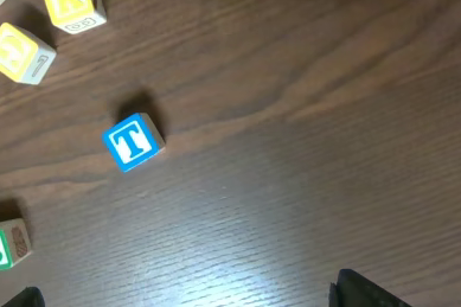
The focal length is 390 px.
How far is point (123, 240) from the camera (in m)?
0.302
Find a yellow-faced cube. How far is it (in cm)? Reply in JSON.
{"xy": [20, 55], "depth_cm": 25.9}
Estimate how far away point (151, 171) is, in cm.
29.2
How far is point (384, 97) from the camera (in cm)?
26.4
